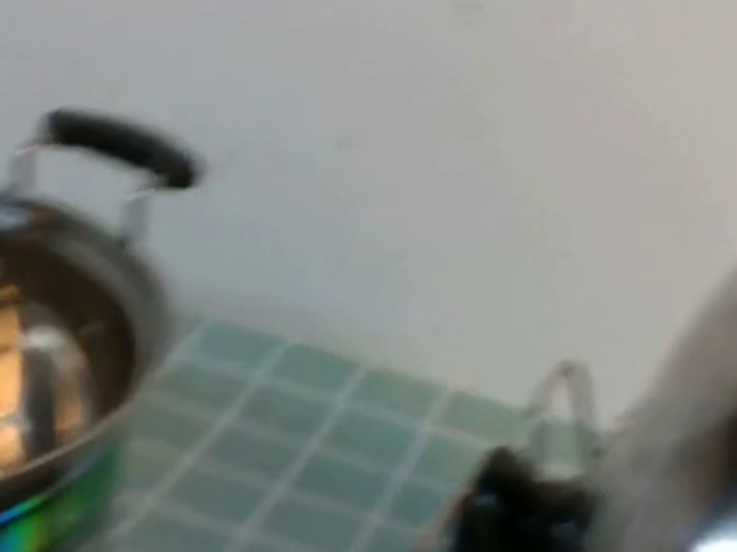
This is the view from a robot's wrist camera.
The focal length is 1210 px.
viewer distance to the surface at (141, 107): 71.4cm
viewer distance to the surface at (378, 396): 64.2cm
viewer distance to the surface at (623, 326): 67.5cm
viewer distance to the surface at (324, 456): 58.9cm
viewer distance to the surface at (260, 233): 72.1cm
